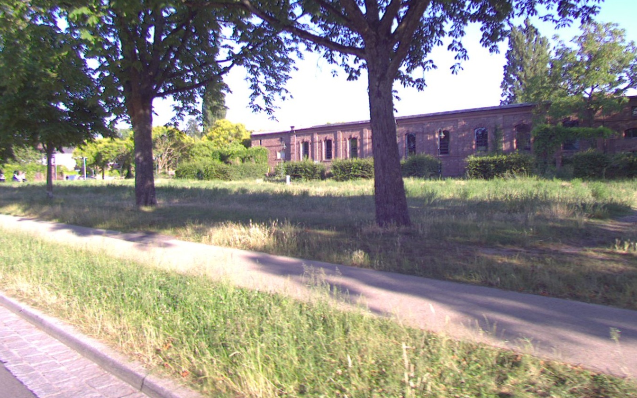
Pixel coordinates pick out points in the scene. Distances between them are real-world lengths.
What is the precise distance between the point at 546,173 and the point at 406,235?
2798 centimetres

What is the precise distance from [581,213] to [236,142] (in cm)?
6095

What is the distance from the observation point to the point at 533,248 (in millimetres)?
7052

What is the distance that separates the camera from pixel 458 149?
48.4m

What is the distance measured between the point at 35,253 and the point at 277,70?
11541mm

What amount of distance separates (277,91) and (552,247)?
12.4 metres

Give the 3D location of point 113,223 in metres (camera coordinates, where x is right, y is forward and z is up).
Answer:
(-5.73, 13.61, -0.66)

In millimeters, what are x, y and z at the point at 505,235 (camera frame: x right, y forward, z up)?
(3158, 7905, -595)

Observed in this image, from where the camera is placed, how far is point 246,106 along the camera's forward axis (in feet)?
58.0

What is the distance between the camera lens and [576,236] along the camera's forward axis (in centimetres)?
797

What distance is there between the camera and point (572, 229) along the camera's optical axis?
855 centimetres

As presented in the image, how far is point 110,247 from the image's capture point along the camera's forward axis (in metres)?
9.88

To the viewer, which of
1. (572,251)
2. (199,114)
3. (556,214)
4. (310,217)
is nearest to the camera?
(572,251)

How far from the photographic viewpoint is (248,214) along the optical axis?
13.6 metres

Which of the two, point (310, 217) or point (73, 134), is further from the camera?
point (73, 134)

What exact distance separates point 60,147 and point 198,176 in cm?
3580

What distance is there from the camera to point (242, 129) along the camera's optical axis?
243 feet

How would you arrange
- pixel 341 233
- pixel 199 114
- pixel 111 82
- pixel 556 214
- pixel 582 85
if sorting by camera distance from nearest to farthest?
pixel 341 233, pixel 556 214, pixel 111 82, pixel 199 114, pixel 582 85

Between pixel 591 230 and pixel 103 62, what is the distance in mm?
16613

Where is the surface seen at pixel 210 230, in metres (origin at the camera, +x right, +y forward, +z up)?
(-2.38, 10.63, -0.67)

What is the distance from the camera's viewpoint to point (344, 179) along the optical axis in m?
40.7

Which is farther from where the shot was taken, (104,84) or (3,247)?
(104,84)

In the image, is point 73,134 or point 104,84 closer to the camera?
point 104,84
